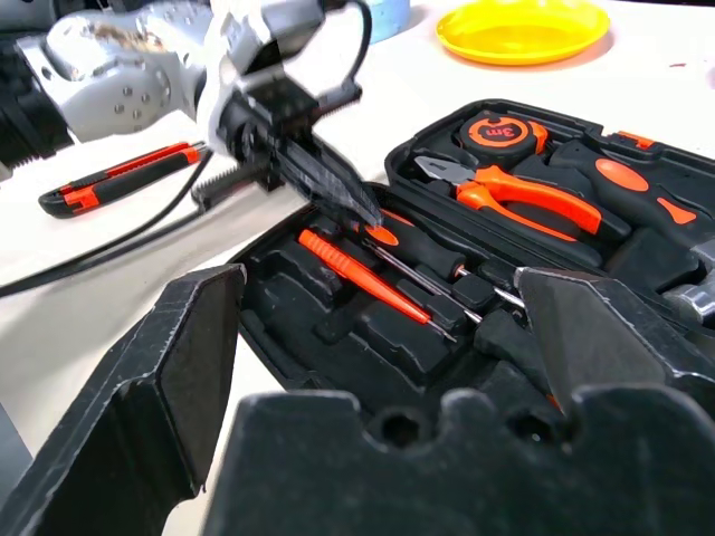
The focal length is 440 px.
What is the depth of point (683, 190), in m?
0.253
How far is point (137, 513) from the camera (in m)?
0.059
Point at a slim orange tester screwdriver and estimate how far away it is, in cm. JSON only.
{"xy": [361, 276], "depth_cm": 25.2}
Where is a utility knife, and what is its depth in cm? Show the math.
Position in the image: (120, 180)
Endpoints: (45, 210), (201, 150)
Size in pixels = sqrt((201 - 45)**2 + (210 - 150)**2) = 167 px
True size ~ 13.6 cm
Distance from the camera = focal length * true size / size in pixels = 440 * 13.6 / 167 = 35.8 cm
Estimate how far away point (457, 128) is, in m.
0.344
